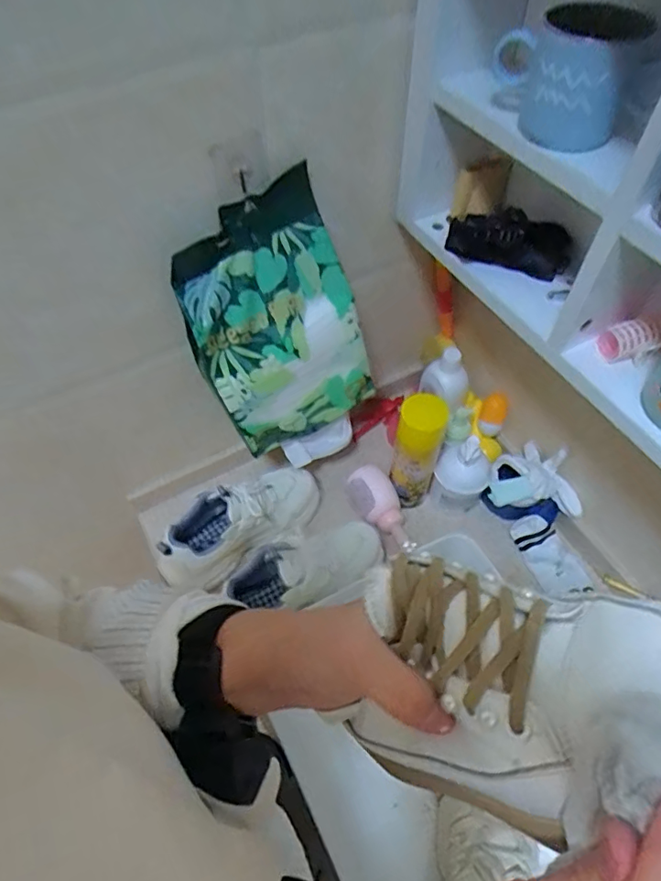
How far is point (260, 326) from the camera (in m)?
0.627
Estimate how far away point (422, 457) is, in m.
0.732
